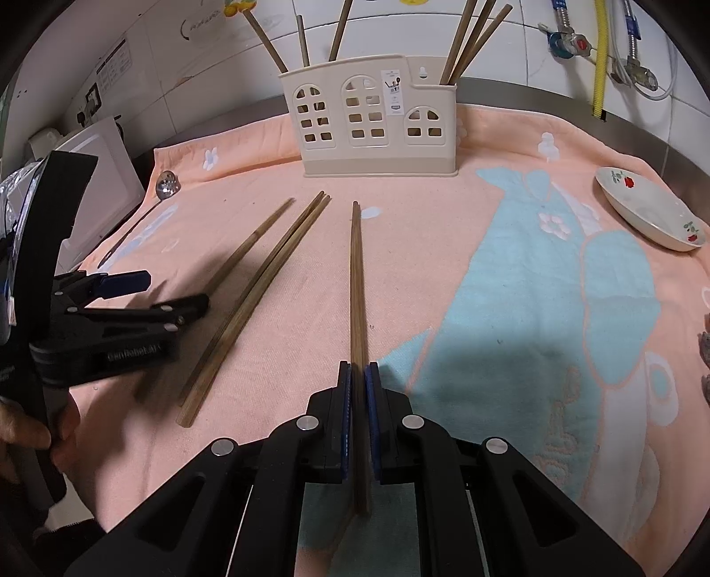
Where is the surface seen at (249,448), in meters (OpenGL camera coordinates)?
(-0.031, -0.043, -0.068)

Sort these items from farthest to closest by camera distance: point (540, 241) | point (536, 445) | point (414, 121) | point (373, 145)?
point (373, 145)
point (414, 121)
point (540, 241)
point (536, 445)

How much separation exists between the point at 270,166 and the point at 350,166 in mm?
170

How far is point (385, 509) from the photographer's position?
0.085m

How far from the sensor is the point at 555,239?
178 millimetres

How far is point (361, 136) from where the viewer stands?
26.1 centimetres

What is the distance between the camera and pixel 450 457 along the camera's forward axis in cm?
5.9

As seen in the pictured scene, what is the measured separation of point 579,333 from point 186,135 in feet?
2.108

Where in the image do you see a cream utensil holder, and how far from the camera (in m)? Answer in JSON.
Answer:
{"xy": [377, 129], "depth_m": 0.250}

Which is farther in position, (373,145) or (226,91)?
(226,91)

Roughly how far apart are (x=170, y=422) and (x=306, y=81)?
32.9 cm

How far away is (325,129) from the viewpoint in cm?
26.5

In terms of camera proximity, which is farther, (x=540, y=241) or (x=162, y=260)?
(x=162, y=260)

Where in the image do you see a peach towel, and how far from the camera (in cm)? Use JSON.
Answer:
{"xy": [444, 231], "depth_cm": 20.1}

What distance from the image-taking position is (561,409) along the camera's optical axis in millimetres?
96

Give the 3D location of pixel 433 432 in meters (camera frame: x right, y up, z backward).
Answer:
(0.022, -0.037, -0.069)

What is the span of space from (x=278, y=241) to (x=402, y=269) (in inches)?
4.40

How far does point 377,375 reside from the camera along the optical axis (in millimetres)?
108

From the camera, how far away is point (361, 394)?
0.120m
